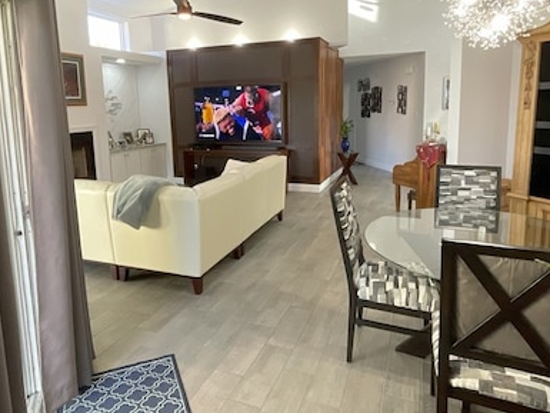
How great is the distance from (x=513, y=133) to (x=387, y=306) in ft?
7.52

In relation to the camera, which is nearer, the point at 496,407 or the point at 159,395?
the point at 496,407

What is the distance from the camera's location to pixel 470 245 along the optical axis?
1362 millimetres

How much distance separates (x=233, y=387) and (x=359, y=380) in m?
0.66

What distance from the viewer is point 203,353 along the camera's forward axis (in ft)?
7.99

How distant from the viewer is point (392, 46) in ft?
23.2

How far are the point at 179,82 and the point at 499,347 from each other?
6680 millimetres

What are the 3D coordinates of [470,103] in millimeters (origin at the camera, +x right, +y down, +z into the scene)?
(1652, -885, 3283)

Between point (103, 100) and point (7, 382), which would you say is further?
point (103, 100)

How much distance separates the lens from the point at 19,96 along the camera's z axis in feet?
5.82

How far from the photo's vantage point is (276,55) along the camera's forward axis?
20.9ft

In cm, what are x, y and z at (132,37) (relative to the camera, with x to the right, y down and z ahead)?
(-257, -305, 673)

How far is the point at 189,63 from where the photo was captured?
685 cm

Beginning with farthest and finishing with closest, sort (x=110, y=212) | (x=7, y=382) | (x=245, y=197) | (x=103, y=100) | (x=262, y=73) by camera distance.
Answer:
(x=262, y=73)
(x=103, y=100)
(x=245, y=197)
(x=110, y=212)
(x=7, y=382)

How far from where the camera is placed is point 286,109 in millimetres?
6508

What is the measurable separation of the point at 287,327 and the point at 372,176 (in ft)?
19.6

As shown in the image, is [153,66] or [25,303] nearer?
[25,303]

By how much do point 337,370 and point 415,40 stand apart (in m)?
6.40

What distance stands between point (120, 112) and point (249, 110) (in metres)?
2.42

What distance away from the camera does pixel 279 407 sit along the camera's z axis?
6.62ft

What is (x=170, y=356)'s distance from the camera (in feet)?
7.90

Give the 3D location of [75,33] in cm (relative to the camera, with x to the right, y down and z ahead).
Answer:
(-257, -223, 478)

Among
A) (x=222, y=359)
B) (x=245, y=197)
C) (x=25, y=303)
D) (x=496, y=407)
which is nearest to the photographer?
(x=496, y=407)
